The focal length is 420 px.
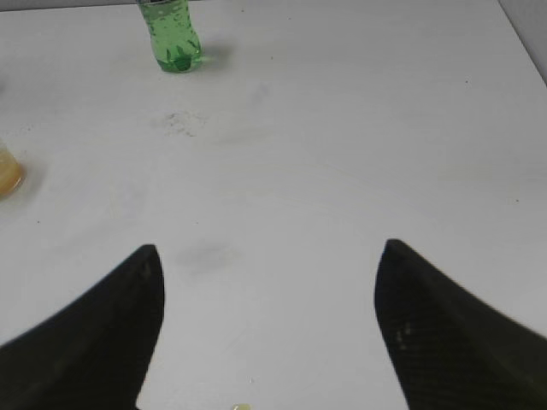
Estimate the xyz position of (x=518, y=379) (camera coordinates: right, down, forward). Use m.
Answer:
(0.035, 0.028, 0.062)

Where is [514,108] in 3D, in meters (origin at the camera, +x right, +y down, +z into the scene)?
(0.262, -0.089, 0.465)

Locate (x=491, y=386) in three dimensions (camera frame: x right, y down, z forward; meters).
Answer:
(0.035, 0.032, 0.068)

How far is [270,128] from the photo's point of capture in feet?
1.542

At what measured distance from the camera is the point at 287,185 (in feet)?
1.378

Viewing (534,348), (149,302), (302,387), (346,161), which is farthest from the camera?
(346,161)

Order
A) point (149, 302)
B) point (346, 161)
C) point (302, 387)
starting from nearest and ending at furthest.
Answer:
1. point (149, 302)
2. point (302, 387)
3. point (346, 161)

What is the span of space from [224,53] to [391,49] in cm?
21.8

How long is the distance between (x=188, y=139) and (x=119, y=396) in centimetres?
39.9

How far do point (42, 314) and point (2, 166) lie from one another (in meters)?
0.167

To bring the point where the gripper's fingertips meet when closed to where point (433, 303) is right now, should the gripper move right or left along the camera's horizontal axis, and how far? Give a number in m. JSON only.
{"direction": "right", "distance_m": 0.035}

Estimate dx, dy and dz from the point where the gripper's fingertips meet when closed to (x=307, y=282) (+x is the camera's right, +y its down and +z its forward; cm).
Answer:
(2.8, 5.4, 23.6)

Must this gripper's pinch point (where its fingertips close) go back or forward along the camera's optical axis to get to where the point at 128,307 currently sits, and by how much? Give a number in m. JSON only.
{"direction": "back", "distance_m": 0.030}

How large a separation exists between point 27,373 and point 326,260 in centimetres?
31.9

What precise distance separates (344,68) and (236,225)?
0.257 metres

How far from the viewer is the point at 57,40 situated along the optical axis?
597 mm

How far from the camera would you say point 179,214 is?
40.7cm

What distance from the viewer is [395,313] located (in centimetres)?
10.9

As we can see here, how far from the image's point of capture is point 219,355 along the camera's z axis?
325 mm

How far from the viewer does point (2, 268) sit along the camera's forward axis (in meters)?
0.384

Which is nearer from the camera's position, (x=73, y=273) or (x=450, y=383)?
(x=450, y=383)

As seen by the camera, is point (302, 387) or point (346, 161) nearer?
point (302, 387)

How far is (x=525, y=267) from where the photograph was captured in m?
0.353

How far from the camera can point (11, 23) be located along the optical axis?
2.075ft

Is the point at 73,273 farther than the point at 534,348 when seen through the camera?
Yes

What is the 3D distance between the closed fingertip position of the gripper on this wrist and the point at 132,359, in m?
0.042

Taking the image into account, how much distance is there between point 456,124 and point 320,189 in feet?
0.564
